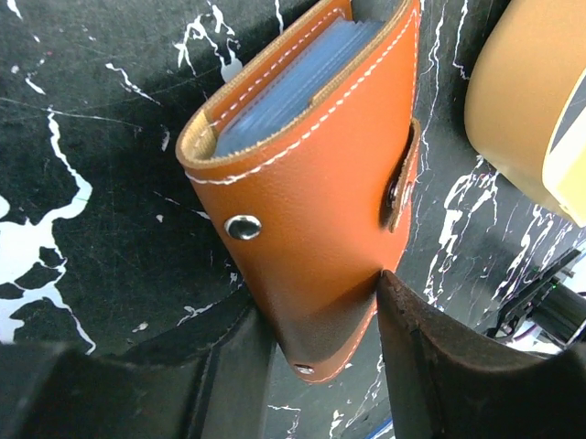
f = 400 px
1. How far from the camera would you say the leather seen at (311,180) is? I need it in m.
0.078
